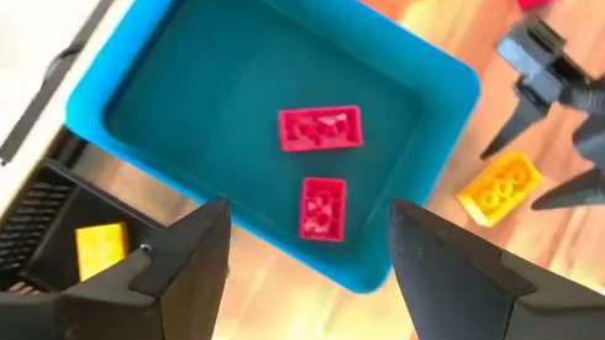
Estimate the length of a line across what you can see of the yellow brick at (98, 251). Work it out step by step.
Real span ~ 3.6 cm
Edges: (78, 254), (126, 248)
Apparent span = sqrt((126 - 78)**2 + (254 - 248)**2) = 48 px
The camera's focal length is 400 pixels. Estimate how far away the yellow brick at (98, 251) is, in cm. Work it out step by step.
Depth = focal length * real span / apparent span = 400 * 3.6 / 48 = 30.0 cm
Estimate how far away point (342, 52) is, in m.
0.36
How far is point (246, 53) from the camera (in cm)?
35.1
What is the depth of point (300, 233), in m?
0.33
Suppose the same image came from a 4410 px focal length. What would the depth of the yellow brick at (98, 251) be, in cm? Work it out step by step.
Depth = focal length * real span / apparent span = 4410 * 3.6 / 48 = 330.8 cm
